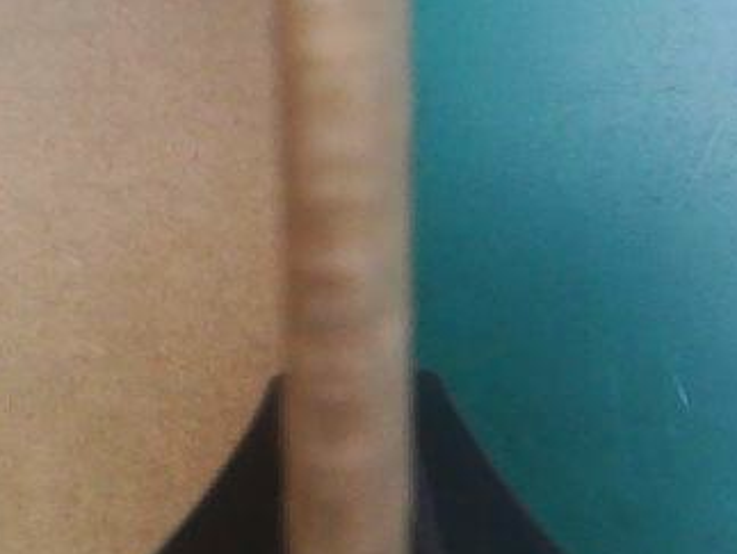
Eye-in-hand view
What's the distance from my viewpoint to the surface at 619,153? In centimeters, please.
approximately 33.6 centimetres

How far into the scene is the surface at 706,194, counting from the camera? In centimeters, please.
approximately 32.8 centimetres

Depth to the surface at 443,349, please. In centimeters, please.
approximately 35.1 centimetres

please estimate depth for the surface at 523,352
In centimeters, please.
approximately 34.3 centimetres

How much distance separates the camera from the surface at 726,274? In centimeters, please.
approximately 32.5 centimetres

